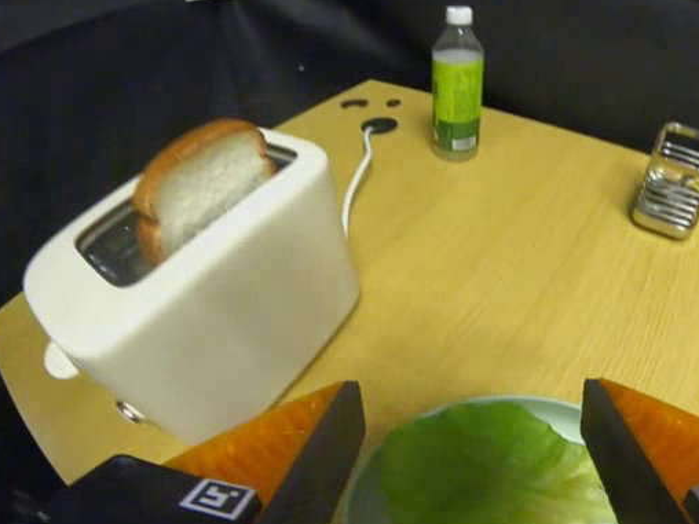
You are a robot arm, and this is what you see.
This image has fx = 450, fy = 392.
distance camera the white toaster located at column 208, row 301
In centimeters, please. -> 23.9 cm
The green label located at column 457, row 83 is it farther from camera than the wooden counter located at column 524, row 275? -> yes
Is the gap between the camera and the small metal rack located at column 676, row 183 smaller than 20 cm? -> no
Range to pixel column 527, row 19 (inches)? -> 21.4 in
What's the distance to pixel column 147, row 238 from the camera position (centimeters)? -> 23.3 cm
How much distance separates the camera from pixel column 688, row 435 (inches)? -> 3.3 in
